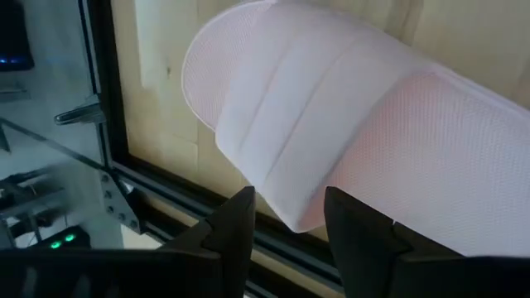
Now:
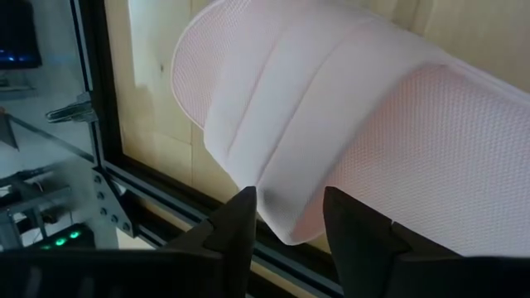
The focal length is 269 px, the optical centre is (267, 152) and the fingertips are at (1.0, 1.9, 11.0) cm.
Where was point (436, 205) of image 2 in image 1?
[432, 201]
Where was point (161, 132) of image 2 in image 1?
[168, 132]
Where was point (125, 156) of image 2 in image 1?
[131, 156]
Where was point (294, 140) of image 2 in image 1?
[301, 137]
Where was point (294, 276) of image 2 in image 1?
[294, 262]
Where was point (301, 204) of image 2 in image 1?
[307, 193]
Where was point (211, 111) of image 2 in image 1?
[223, 112]
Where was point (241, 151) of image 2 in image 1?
[252, 148]
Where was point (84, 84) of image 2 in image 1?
[92, 86]
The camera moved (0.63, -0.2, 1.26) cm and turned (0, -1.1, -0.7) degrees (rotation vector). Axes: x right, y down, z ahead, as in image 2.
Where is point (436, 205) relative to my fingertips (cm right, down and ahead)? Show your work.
Same point in image 1: (432, 201)
Lens distortion: small
Corrected for the turn = (432, 201) rotated by (0, 1.1, 0.7) degrees = (439, 204)
Disparity in x = 439 - 436 = 3 px, too small to triangulate
Depth: about 13.3 cm
Right of the camera = (x - centre x) * depth / focal length = (436 - 267) * 13.3 / 269 = 8.4 cm
Down from the camera = (y - centre y) * depth / focal length = (205 - 152) * 13.3 / 269 = 2.6 cm
Offset = (right, down, depth) - fingertips = (8.4, 2.6, 13.3) - (1.0, 1.9, 11.0) = (7.4, 0.7, 2.3) cm
Would the fingertips close on that exact spot? no
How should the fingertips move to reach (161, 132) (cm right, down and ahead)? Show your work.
Same point in image 1: (168, 132)
Lens distortion: small
Corrected for the turn = (168, 132) rotated by (0, 1.1, 0.7) degrees = (174, 131)
Disparity in x = 174 - 161 = 13 px
Pixels from centre = 174 - 267 = -93 px
Depth = (focal length * move right - pixels from centre * move ahead) / disparity = (269 * 0.63 - (-93) * 1.26) / 13 = (169.47 - (-117.18)) / 13 = 286.65 / 13 = 22.0 cm
Right of the camera = (x - centre x) * depth / focal length = (161 - 267) * 22.0 / 269 = -8.7 cm
Down from the camera = (y - centre y) * depth / focal length = (132 - 152) * 22.0 / 269 = -1.6 cm
Offset = (right, down, depth) - fingertips = (-8.7, -1.6, 22.0) - (1.0, 1.9, 11.0) = (-9.7, -3.5, 11.0) cm
Would the fingertips close on that exact spot? no
